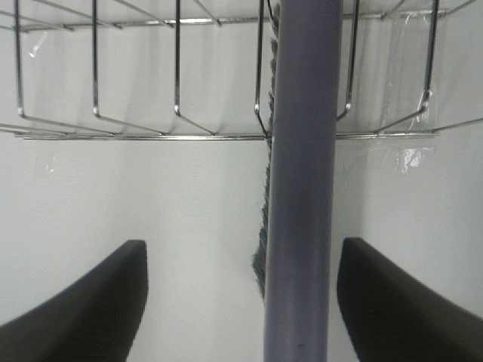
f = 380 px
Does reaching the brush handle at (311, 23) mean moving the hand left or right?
right

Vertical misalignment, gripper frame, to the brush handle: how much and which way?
72 millimeters up

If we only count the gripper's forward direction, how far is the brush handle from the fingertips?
89 millimeters

